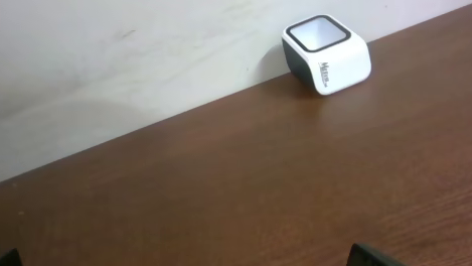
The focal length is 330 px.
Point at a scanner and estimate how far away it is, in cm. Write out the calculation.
Location: (326, 53)
Edges: (289, 68), (362, 39)
Apparent span = sqrt((362 - 289)^2 + (68 - 39)^2) = 79 px
Actual span: about 12.1 cm
Distance = focal length * actual span / apparent span = 330 * 12.1 / 79 = 50.5 cm
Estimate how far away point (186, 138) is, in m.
0.510
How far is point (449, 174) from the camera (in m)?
0.290
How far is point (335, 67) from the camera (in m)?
0.471
